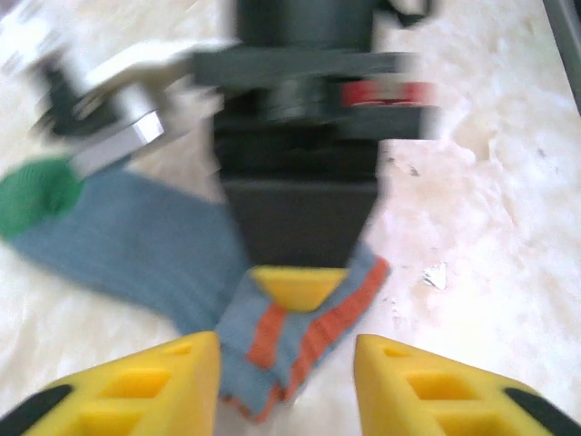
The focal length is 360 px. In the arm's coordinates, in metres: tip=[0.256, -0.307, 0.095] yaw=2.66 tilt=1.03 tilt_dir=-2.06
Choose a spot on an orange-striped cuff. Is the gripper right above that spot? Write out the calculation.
Orange-striped cuff: pixel (300, 336)
Where the gripper would land: (286, 382)
Gap right in the picture ≈ 0.005 m
Gap up in the picture ≈ 0.018 m
Picture right, in the arm's axes = (cos(yaw), sin(yaw)) = (cos(2.66), sin(2.66)) = (-0.886, 0.463)
Picture up, in the arm's axes = (-sin(yaw), cos(yaw)) = (-0.463, -0.886)
Move = gap right * picture right + gap up * picture up = 0.005 * (-0.886, 0.463) + 0.018 * (-0.463, -0.886) = (-0.013, -0.014) m
Goal = tip + move = (0.256, -0.307) + (-0.013, -0.014) = (0.243, -0.321) m
Distance to move = sqrt((-0.013)^2 + (-0.014)^2) = 0.019 m
Lined up (within 0.02 m)? 0.019 < 0.02, so yes
